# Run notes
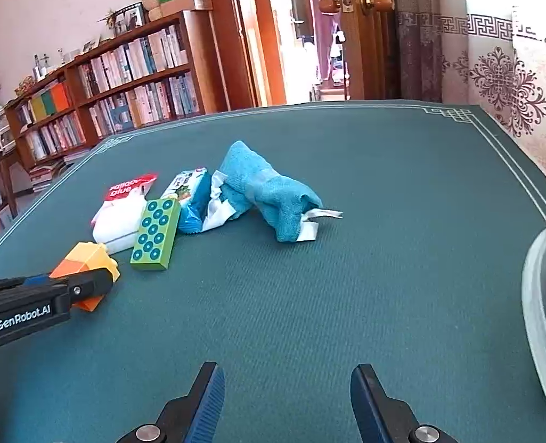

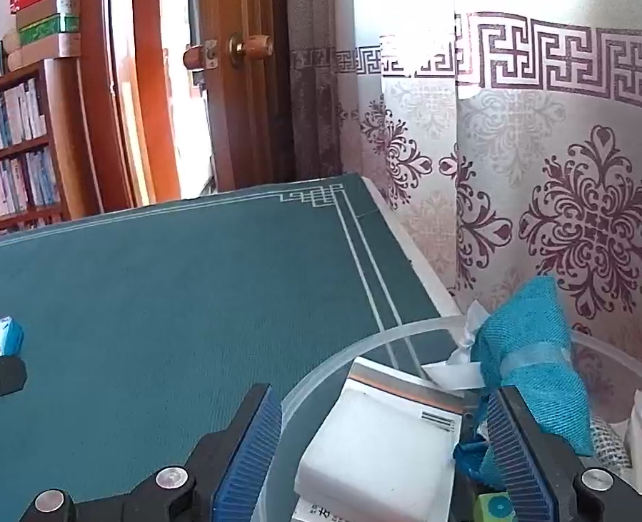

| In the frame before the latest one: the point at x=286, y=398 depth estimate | 0.5ft. |
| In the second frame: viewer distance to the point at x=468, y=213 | 0.9ft. |
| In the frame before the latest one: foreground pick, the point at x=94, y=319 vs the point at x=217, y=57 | The point at x=94, y=319. |
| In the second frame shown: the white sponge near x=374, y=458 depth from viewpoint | 0.5ft. |
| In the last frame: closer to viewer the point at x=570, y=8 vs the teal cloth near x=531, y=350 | The teal cloth near x=531, y=350. |
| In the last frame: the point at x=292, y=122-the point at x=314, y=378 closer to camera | The point at x=314, y=378. |
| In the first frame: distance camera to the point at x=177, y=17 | 4.0ft. |
